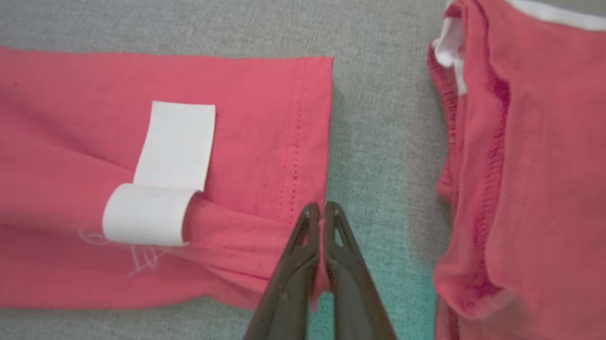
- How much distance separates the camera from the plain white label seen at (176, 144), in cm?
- Its depth is about 11.3 cm.
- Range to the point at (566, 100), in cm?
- 10.1 cm.
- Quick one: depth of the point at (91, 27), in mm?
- It's 164 mm away.
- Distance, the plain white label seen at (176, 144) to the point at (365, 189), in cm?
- Somewhere around 8.1 cm.
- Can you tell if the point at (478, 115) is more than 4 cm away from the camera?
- Yes.
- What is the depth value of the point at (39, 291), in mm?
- 113 mm from the camera.
